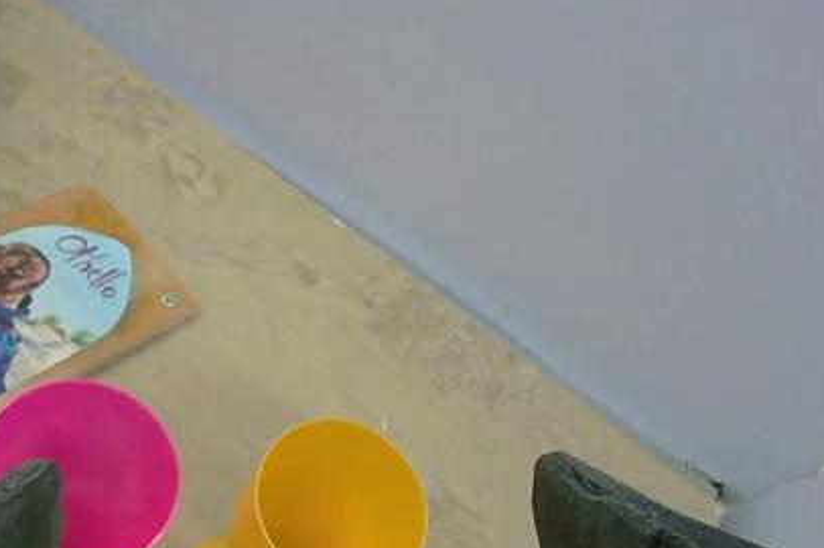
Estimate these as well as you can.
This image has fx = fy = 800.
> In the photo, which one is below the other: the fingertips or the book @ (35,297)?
the fingertips
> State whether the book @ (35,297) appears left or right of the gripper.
left
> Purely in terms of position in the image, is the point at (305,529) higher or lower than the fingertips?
lower
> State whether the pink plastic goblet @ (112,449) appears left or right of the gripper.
left
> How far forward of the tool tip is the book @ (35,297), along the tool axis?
roughly 294 millimeters
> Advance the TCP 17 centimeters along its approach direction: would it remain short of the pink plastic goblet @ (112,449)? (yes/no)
no
